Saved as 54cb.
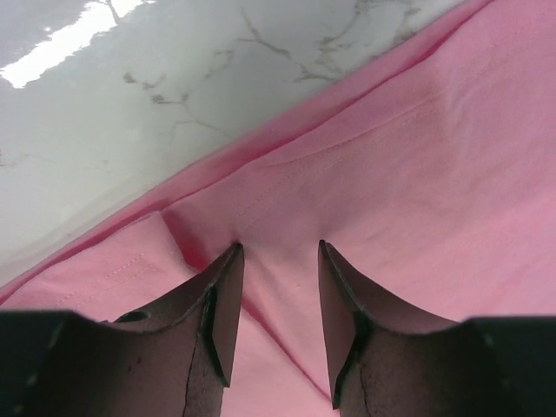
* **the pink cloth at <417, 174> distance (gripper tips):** 0.068 metres
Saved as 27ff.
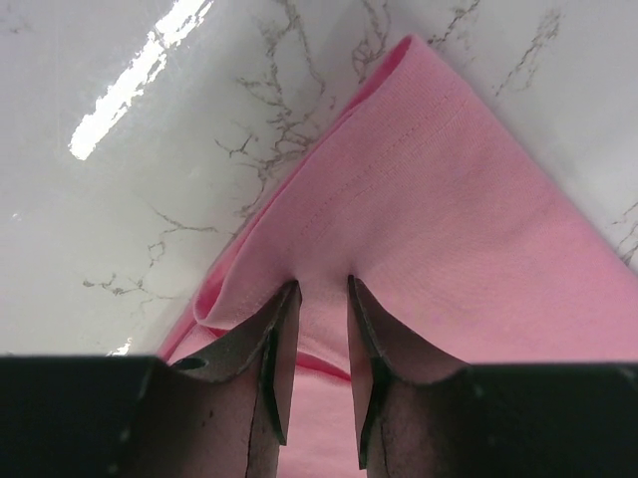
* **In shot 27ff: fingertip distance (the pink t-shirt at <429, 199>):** 0.052 metres
